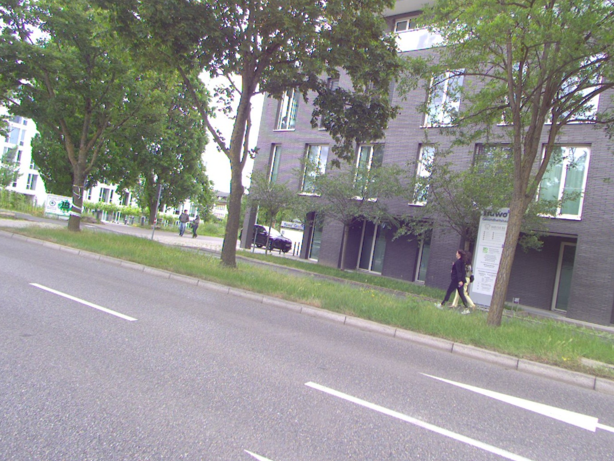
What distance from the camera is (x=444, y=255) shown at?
18.3m

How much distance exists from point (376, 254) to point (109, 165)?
24128 mm

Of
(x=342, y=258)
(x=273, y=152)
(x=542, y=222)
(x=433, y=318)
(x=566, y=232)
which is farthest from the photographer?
(x=273, y=152)

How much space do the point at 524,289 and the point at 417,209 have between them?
5636 millimetres

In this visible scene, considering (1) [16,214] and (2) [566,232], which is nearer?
(2) [566,232]

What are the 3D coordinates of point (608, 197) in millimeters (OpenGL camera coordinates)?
(10528, 1104, -14398)

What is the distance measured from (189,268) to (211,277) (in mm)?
1165

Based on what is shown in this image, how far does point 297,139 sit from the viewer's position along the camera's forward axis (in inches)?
983

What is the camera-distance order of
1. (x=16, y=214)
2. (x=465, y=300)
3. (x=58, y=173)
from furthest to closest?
(x=58, y=173), (x=16, y=214), (x=465, y=300)

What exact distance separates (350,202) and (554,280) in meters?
8.84

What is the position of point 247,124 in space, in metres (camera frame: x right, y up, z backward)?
(-1.74, 3.08, -13.70)

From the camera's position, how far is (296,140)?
2498 cm

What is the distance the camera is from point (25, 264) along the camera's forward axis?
34.6 feet

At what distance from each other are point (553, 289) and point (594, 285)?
2.16 meters

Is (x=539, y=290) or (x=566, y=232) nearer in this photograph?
(x=566, y=232)

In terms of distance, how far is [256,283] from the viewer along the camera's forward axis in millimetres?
10416

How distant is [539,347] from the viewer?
265 inches

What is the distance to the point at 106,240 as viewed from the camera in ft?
56.1

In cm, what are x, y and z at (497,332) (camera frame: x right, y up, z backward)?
(327, -169, -729)

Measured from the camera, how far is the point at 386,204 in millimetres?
19738

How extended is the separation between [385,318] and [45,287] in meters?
5.88

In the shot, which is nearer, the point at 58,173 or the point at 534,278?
the point at 534,278

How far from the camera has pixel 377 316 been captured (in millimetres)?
7864
